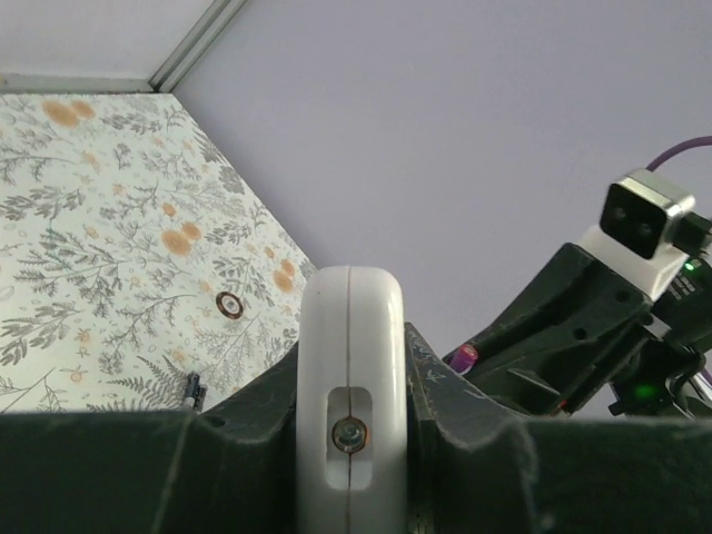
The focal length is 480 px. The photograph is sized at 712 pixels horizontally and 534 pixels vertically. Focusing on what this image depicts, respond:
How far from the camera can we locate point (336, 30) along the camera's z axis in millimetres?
733

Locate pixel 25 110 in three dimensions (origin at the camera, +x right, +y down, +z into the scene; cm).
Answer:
(-37.2, -17.6, 54.8)

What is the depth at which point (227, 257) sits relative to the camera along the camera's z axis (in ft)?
2.201

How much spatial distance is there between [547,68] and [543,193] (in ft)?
0.586

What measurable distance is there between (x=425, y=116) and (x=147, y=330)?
501 millimetres

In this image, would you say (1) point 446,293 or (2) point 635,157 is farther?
(1) point 446,293

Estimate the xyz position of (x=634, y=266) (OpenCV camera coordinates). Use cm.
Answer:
(17.1, 0.0, 28.5)

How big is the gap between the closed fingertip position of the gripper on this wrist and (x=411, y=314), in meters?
0.716

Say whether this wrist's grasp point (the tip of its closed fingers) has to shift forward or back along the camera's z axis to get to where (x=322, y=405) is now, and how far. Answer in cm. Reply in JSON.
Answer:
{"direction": "back", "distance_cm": 8.0}

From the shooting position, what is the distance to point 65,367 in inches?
16.33

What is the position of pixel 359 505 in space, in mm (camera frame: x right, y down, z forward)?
(1, 33, 65)

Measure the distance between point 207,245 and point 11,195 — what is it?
0.754 feet

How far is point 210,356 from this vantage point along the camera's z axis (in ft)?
1.793

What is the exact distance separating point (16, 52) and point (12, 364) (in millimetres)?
387

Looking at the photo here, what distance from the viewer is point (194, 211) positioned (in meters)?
0.676

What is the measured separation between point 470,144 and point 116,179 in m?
0.497

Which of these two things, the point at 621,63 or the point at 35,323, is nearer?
the point at 35,323

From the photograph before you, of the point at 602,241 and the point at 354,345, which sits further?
the point at 602,241

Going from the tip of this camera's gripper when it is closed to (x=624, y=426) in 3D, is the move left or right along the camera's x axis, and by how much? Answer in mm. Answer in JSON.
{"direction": "right", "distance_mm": 16}

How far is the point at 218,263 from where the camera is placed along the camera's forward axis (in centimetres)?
65.1

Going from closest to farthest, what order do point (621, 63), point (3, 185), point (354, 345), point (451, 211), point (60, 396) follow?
point (354, 345) → point (60, 396) → point (3, 185) → point (621, 63) → point (451, 211)

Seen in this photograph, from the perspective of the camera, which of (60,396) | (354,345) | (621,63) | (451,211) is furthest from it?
(451,211)

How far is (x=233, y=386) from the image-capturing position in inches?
21.45

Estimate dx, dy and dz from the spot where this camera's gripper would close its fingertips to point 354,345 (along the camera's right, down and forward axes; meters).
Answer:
(-0.003, -0.009, -0.078)

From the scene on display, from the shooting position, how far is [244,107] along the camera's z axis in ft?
2.665

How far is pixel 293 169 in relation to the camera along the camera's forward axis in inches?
32.48
